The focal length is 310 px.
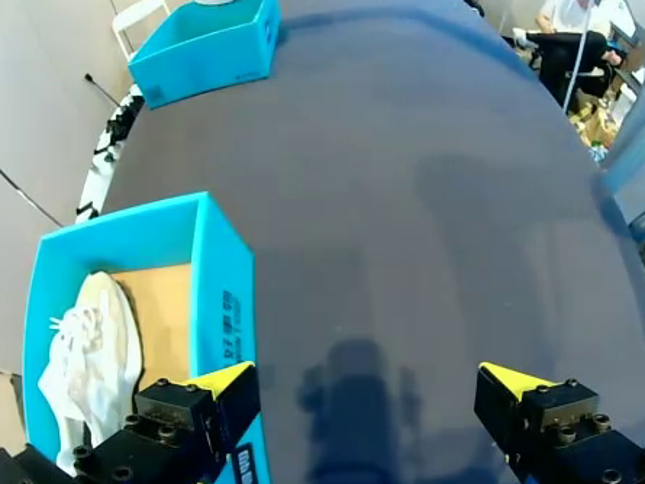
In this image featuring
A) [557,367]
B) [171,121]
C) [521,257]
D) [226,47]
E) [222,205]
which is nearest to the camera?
[557,367]

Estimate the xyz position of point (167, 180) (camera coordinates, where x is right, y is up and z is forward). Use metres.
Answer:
(-0.277, 0.108, 0.487)

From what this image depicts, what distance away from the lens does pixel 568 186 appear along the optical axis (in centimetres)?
39.8

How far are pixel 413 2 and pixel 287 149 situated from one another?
803 mm

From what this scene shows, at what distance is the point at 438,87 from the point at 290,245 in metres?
0.430

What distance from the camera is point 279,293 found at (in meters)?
0.374

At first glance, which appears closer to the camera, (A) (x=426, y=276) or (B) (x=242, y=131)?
(A) (x=426, y=276)

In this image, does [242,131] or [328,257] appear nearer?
[328,257]

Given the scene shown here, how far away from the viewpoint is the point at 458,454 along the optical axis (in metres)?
0.261

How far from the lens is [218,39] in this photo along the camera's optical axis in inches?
18.90

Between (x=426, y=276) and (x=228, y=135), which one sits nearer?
(x=426, y=276)

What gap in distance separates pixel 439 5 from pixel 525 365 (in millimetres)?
1086

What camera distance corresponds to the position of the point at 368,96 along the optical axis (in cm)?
52.3

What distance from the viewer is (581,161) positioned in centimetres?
42.0

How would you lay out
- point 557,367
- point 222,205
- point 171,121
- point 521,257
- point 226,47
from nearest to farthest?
point 557,367
point 521,257
point 222,205
point 226,47
point 171,121

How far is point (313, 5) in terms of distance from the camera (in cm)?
78.8

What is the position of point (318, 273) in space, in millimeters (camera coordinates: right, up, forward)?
(-6, -39, 380)

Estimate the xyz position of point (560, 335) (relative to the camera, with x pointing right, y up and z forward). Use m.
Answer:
(0.308, -0.124, 0.300)

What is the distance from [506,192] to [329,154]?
28.2 centimetres

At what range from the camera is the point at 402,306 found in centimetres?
34.9

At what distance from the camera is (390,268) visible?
0.372 meters

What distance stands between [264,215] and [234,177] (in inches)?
3.76

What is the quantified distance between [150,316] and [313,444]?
27.2 centimetres
